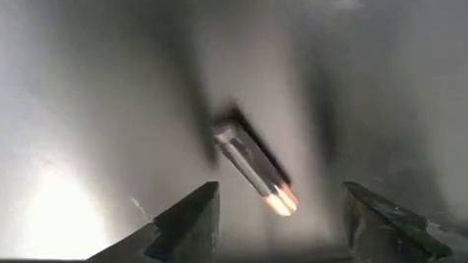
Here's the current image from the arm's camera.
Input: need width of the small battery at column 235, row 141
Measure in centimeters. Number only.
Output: 1.1
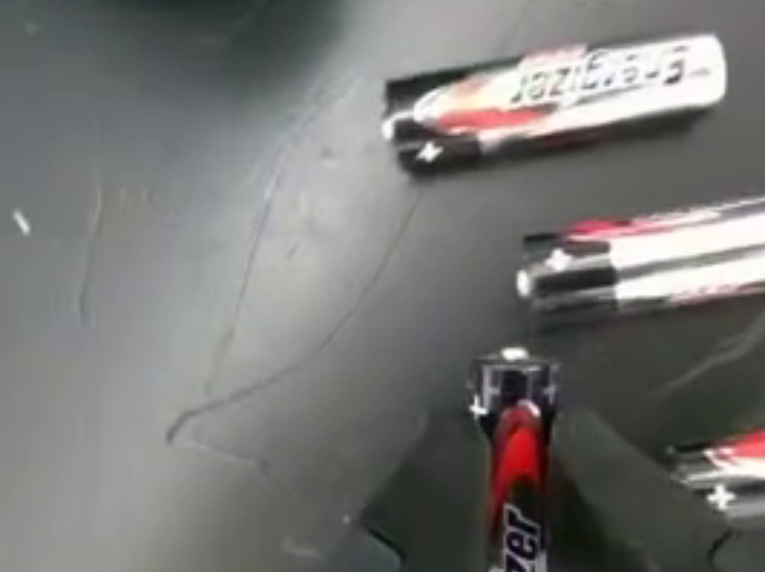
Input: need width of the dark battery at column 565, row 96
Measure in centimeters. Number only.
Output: 1.3
